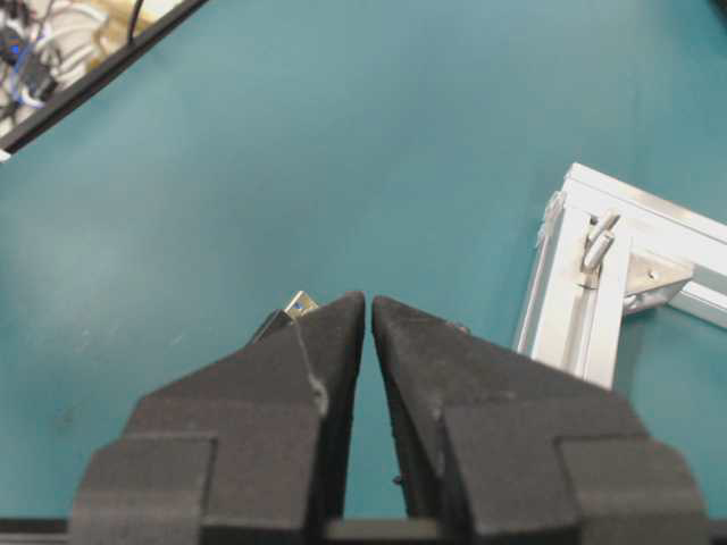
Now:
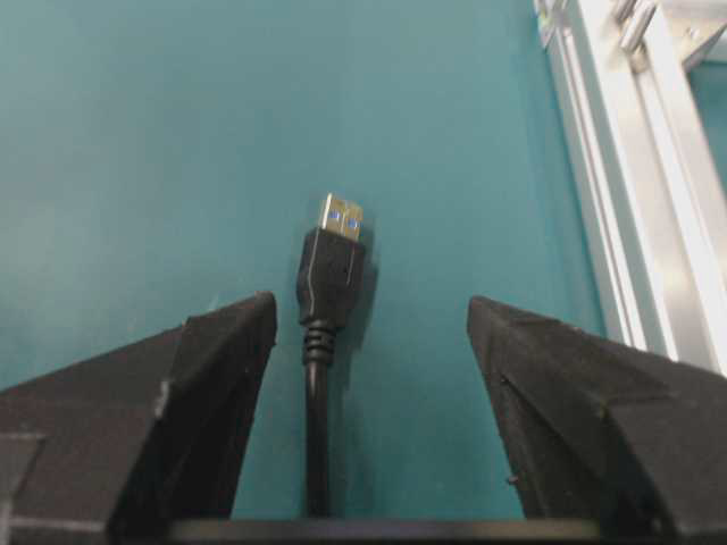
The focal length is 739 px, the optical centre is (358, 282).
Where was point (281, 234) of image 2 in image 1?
[254, 307]
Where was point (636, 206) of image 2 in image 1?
hidden
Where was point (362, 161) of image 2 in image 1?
[344, 279]
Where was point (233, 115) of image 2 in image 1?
[263, 212]
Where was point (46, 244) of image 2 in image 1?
[81, 251]
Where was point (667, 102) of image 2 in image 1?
[598, 317]
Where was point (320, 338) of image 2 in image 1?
hidden
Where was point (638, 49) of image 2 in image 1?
[597, 270]
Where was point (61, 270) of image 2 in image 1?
[83, 272]
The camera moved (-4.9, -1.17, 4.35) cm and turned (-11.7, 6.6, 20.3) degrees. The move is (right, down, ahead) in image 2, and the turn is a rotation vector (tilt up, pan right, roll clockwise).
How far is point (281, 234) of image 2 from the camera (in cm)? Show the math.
Same point in image 1: (254, 307)
Lens distortion: small
With the camera's turn undone = (254, 307) rotated by (11.7, -6.6, -20.3) degrees = (154, 208)
Parallax in x = 154 − 281 = -127 px
Pixels from centre = 154 − 358 = -204 px
Depth = (focal length × move right − pixels from centre × move ahead) / parallax = (739 × (-4.9) − (-204) × 4.35) / (-127) = (-3621.1 − (-887.4)) / (-127) = -2733.7 / (-127) = 21.5 cm
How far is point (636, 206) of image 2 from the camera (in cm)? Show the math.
Same point in image 1: hidden, so can't triangulate
Depth ≈ 20.3 cm
